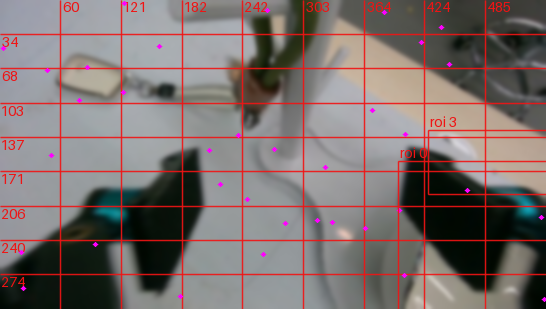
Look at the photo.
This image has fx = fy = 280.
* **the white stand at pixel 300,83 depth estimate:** 5.7 in
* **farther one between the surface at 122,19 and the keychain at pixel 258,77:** the surface at 122,19
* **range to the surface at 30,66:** 12.0 in
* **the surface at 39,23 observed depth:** 12.7 in
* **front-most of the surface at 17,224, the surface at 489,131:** the surface at 17,224
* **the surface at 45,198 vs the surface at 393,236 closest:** the surface at 393,236
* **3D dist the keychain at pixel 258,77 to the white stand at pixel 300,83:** 1.0 in
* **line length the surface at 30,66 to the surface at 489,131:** 20.0 in
